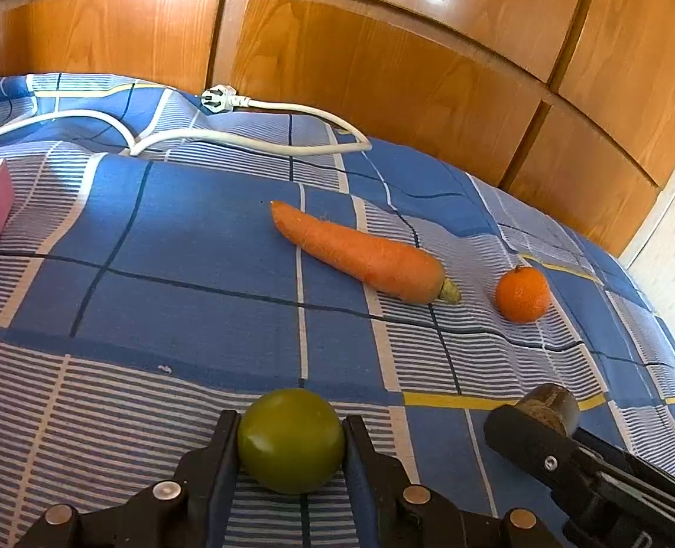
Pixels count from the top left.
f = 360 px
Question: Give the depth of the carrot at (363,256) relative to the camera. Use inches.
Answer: 7.5 in

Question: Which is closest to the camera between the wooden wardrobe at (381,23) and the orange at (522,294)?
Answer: The orange

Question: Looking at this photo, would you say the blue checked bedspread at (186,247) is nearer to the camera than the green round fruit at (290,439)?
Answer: No

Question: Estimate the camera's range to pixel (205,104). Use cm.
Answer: 33.8 cm

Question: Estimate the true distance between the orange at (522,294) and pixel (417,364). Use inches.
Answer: 3.8 in

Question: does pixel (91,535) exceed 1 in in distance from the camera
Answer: Yes

